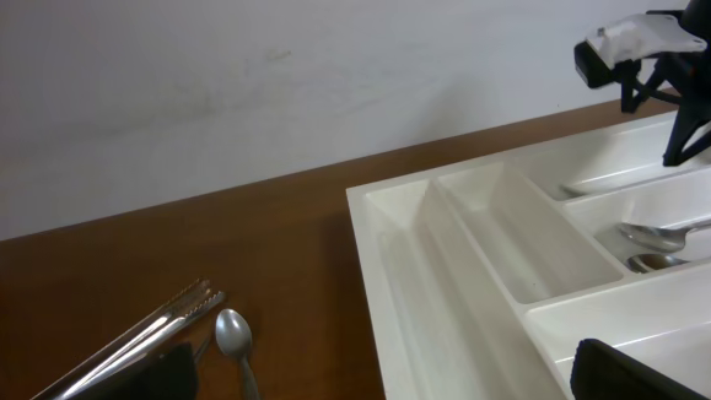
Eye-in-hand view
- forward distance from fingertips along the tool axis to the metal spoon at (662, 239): 233 mm
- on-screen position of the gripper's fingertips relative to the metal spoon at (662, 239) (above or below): below
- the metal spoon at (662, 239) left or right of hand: right
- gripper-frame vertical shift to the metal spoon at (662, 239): 94 mm down
